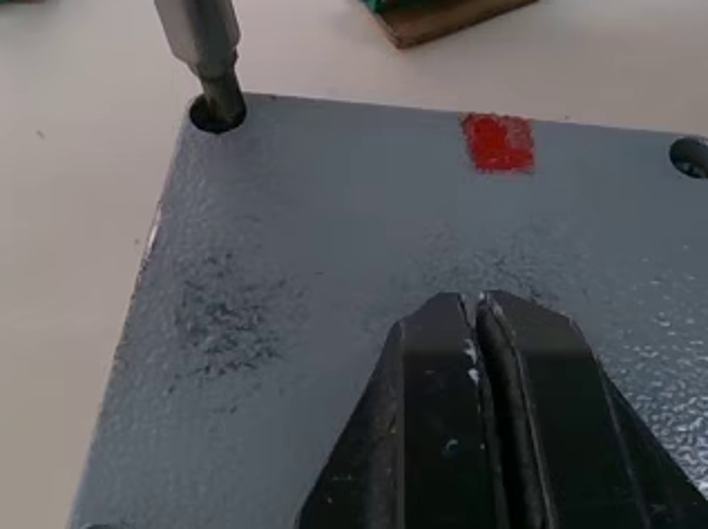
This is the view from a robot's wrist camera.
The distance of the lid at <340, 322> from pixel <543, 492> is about 3.4 centimeters.
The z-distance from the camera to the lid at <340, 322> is 9.2 centimeters.
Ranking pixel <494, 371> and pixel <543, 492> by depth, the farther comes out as pixel <494, 371>.
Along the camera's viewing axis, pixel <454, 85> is 18.4 centimeters out.
